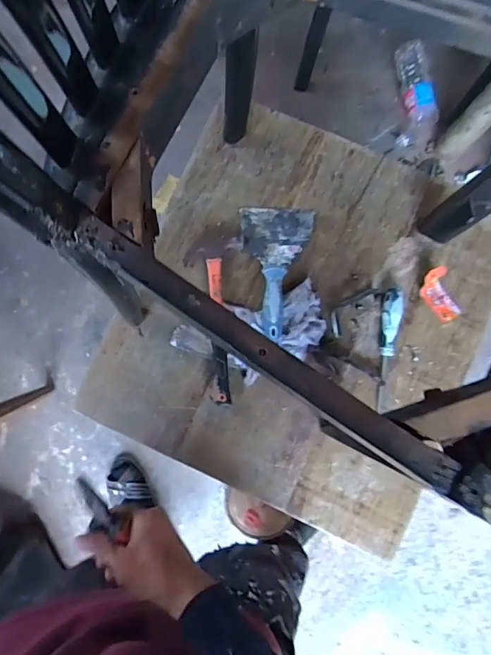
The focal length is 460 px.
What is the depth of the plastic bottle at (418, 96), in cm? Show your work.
Edge pixels: (414, 39), (418, 154)
Physical span ≈ 32.7 cm
Span in the image = sqrt((418 - 414)^2 + (154 - 39)^2) = 115 px
Depth = focal length * physical span / span in the image = 460 * 32.7 / 115 = 130.8 cm
